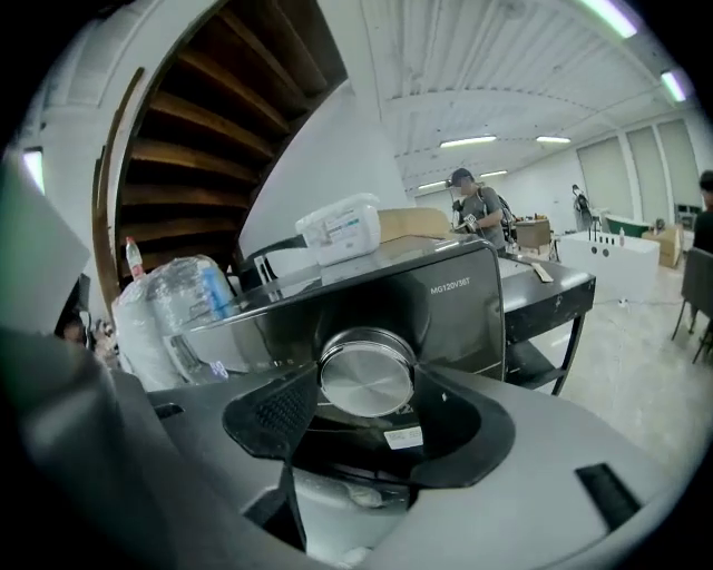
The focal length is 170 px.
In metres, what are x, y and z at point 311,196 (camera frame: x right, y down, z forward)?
(-0.489, -0.826, 1.447)

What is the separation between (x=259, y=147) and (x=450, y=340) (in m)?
1.827

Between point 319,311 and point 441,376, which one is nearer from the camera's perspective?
point 441,376

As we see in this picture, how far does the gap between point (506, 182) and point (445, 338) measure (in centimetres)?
716.4

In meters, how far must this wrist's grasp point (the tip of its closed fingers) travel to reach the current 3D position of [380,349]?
0.028

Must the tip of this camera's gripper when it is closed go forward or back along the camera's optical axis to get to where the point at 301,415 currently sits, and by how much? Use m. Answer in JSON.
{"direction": "back", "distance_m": 0.036}

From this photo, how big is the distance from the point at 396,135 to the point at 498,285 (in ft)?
11.909

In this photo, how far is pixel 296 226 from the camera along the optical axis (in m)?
0.315

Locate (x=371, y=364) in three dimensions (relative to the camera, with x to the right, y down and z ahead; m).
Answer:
(0.005, 0.052, 0.102)

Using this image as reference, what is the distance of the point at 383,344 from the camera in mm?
94

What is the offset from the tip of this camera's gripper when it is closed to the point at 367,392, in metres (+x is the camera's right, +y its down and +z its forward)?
(0.010, 0.025, 0.001)

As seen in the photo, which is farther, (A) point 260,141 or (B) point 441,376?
(A) point 260,141

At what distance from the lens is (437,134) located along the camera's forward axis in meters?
2.490

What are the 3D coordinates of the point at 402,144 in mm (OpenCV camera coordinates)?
(810, -2859, 2807)

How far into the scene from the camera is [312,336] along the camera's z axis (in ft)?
0.369

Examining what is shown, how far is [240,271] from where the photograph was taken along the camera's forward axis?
44.08 inches

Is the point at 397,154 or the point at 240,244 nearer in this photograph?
the point at 240,244

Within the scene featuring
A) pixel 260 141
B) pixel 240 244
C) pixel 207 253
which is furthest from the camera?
pixel 240 244

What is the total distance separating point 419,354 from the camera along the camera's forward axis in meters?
0.105

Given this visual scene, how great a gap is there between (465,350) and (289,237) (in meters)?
1.751

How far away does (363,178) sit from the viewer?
4.654 ft

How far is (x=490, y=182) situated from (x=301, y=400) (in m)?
6.869

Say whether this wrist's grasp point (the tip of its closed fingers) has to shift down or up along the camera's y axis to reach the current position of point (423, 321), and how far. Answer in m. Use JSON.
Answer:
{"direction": "up", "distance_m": 0.029}

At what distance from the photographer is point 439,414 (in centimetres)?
6.1

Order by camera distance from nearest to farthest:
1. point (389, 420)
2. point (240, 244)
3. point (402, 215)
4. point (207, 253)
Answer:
point (389, 420) < point (402, 215) < point (207, 253) < point (240, 244)

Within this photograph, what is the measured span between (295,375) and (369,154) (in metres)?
1.806

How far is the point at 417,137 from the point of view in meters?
2.597
